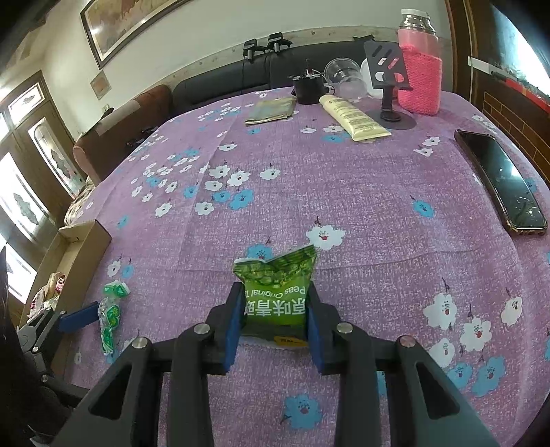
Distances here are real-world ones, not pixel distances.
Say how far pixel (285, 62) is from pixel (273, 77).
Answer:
Straight line: 13.2cm.
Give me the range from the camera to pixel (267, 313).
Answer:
Maybe 9.4cm.
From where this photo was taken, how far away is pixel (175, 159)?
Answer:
Maybe 32.2cm.
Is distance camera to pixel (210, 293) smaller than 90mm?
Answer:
no
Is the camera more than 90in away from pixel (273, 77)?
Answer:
no
